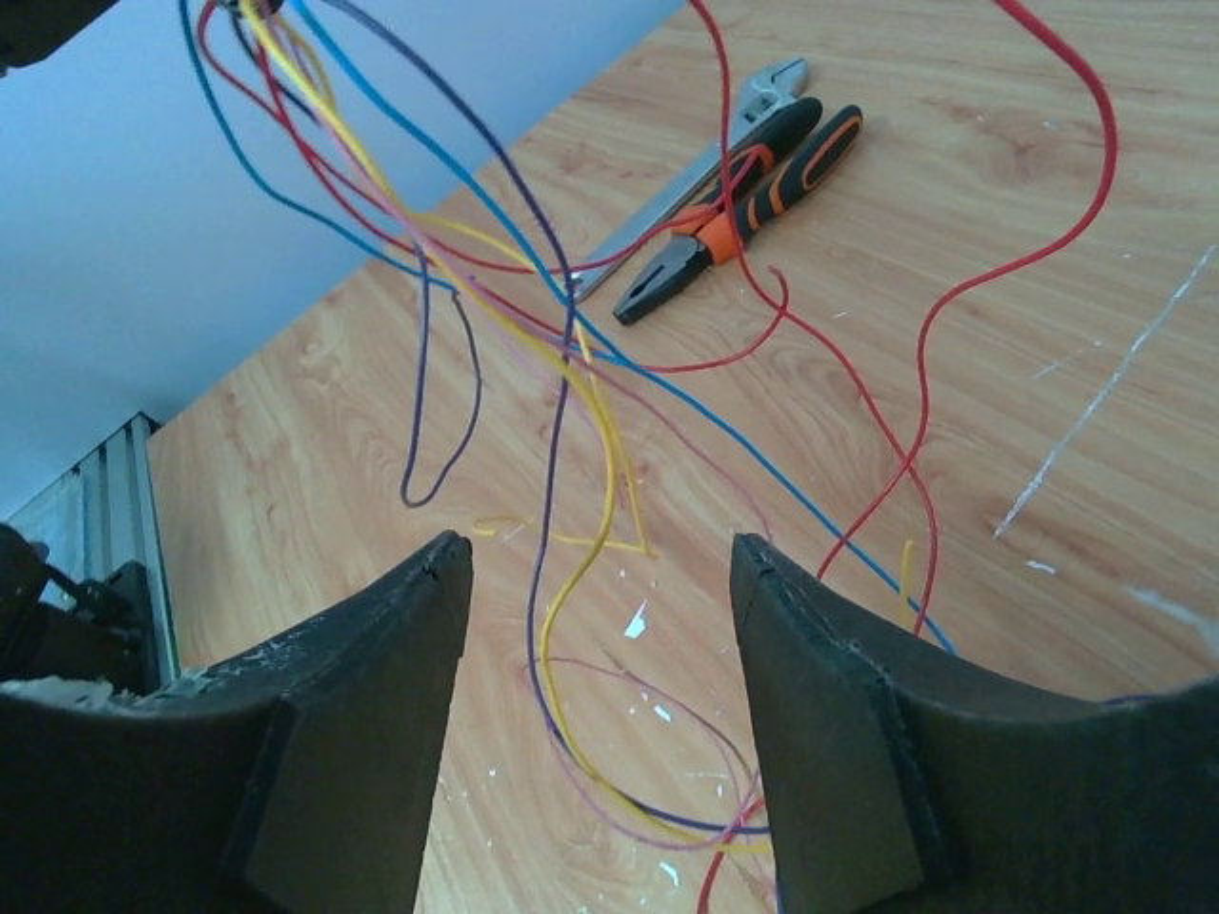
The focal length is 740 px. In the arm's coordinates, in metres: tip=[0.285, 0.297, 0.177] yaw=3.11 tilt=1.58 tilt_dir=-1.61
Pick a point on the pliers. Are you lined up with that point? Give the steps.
Pliers: at (699, 242)
Spot straight below the gripper: (774, 786)
Error right in the image ≈ 0.007 m (measured parallel to the ground, though from here the point appears left of the landing spot)
Error up in the image ≈ 0.302 m
Image right, in the arm's axes = (cos(yaw), sin(yaw)) = (cos(3.11), sin(3.11)) = (-1.000, 0.032)
Image up, in the arm's axes = (-sin(yaw), cos(yaw)) = (-0.032, -1.000)
Move = error right × image right + error up × image up = 0.007 × (-1.000, 0.032) + 0.302 × (-0.032, -1.000) = (-0.017, -0.302) m
Target = tip + move = (0.285, 0.297) + (-0.017, -0.302) = (0.268, -0.005) m
Distance to move = √((-0.017)² + (-0.302)²) = 0.302 m
Lined up (within 0.02 m)? 0.302 ≥ 0.02, so no
